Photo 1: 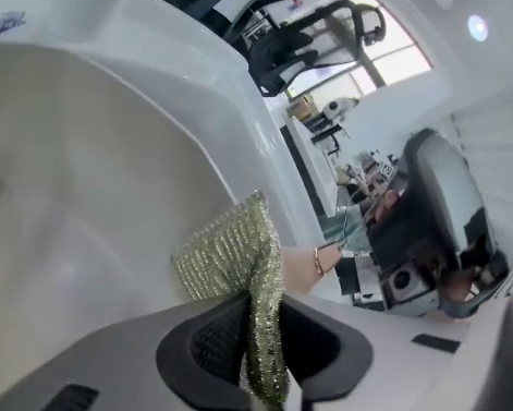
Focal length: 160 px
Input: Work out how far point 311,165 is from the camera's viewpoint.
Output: ~64.4 centimeters
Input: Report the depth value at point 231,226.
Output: ~11.4 centimeters
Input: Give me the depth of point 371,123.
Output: ~286.4 centimeters
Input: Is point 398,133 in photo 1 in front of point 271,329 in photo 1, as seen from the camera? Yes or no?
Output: No
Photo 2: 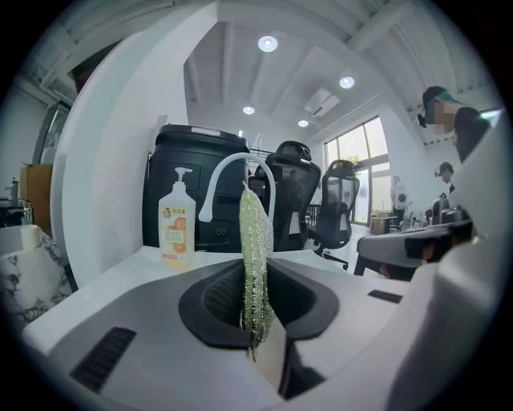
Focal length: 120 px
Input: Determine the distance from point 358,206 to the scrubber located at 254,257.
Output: ~560.6 centimeters
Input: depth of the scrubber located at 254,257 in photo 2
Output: ~10.0 centimeters
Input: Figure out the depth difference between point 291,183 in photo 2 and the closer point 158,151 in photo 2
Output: ~35.5 centimeters
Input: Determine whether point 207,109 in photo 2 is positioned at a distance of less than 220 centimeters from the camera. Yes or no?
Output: No
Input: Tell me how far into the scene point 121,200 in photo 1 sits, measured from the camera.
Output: ~10.8 centimeters
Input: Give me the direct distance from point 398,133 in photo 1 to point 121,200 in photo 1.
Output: ~415.9 centimeters
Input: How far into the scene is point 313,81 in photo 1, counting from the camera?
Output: ~372.3 centimeters
